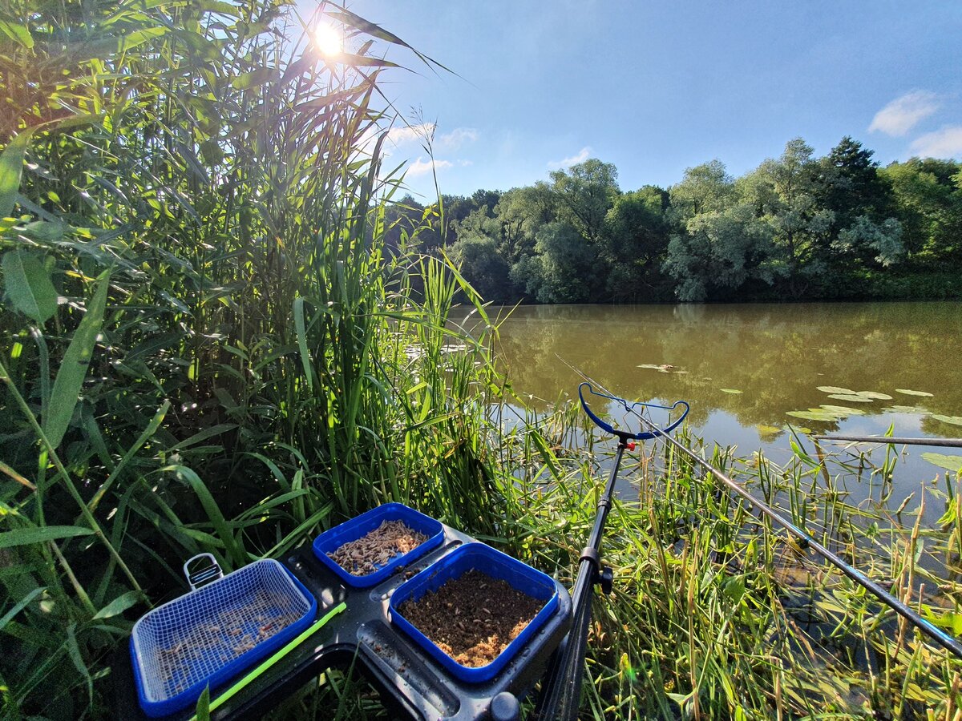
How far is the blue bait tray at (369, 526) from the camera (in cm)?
62.7
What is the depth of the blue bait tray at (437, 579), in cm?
54.1
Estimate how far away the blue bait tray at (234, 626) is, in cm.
44.4
